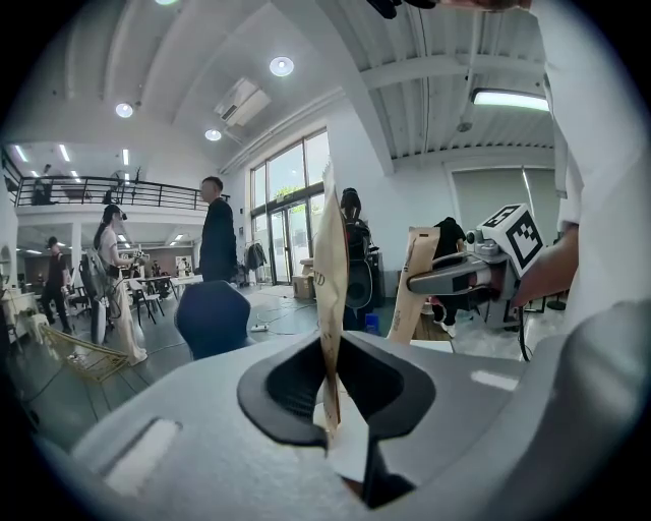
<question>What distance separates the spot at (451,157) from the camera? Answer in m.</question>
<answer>2.064</answer>
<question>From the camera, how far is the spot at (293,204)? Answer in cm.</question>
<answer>420.5</answer>
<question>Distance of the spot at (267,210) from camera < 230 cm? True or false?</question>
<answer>false</answer>
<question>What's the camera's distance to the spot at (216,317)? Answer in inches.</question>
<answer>29.5</answer>
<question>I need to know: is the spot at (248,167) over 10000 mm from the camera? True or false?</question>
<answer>false</answer>
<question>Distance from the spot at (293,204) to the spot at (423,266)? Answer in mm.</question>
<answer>4421</answer>
